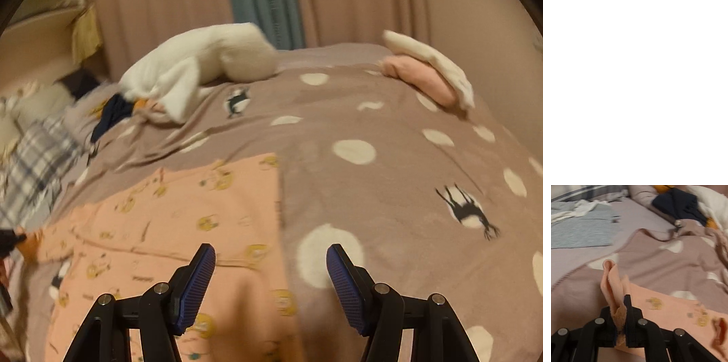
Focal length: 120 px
Question: Tell me which of the plaid pillow near 554,187 and point 584,316 sits nearer to the lens.
Answer: point 584,316

Question: Tell me which of point 714,309 and point 716,323 sits nearer to the lens.
Answer: point 716,323

Question: Tell me which of point 695,322 and point 630,317 sits nearer to the lens.
Answer: point 630,317

